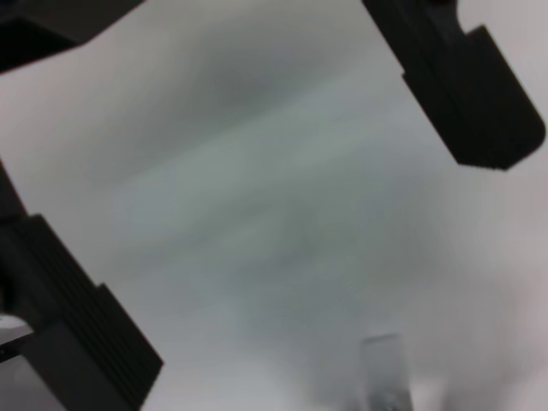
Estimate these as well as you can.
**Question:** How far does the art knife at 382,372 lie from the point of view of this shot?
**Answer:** 18.7 cm

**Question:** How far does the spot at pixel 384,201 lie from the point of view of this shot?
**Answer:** 19.0 cm

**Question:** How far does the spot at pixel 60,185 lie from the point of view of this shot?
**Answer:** 21.3 cm

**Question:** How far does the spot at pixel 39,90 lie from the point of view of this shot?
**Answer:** 21.6 cm

